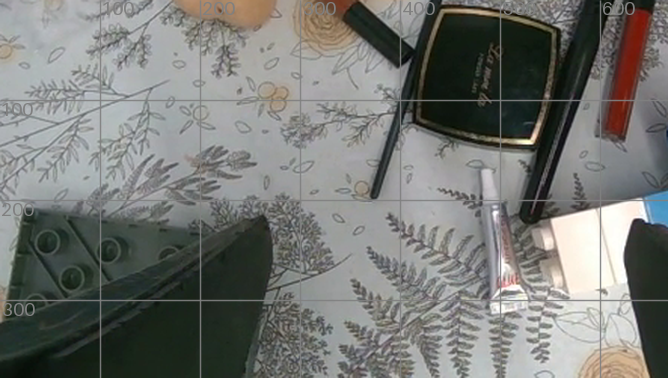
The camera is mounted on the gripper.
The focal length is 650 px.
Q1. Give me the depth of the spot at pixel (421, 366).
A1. 321 mm.

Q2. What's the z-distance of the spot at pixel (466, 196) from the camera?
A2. 321 mm.

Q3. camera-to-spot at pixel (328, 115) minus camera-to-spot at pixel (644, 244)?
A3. 213 mm.

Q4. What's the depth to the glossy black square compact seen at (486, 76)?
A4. 303 mm.

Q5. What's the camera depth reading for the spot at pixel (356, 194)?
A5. 333 mm.

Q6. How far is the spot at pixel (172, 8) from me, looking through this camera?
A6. 362 mm.

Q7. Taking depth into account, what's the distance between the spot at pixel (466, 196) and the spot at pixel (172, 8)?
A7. 187 mm.

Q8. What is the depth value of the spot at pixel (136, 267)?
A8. 348 mm.

